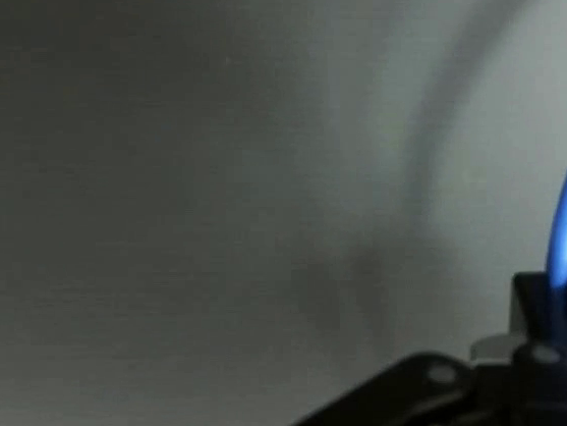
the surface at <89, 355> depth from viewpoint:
0.237 m
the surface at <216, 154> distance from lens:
0.220 m
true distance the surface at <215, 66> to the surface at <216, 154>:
0.024 m
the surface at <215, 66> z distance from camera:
0.214 m
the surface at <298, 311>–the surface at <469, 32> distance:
0.097 m
